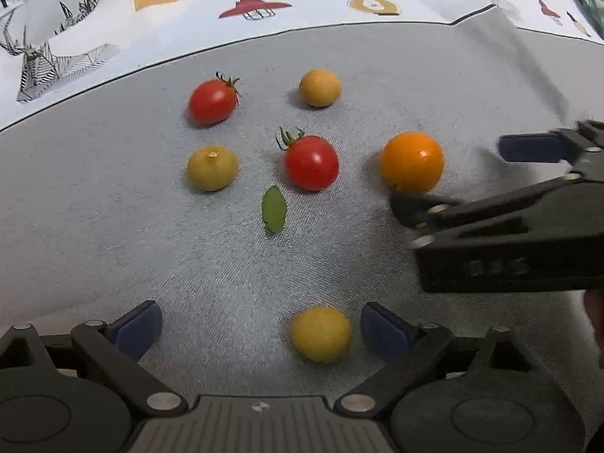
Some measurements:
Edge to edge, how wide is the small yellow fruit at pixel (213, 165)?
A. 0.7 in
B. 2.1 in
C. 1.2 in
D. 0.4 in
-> C
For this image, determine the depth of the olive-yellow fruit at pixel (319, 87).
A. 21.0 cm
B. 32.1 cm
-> A
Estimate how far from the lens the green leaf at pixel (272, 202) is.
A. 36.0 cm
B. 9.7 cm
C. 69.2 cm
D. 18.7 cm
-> D
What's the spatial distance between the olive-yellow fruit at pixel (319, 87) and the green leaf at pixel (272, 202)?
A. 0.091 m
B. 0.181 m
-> A
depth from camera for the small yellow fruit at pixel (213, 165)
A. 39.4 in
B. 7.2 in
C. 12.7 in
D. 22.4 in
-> B
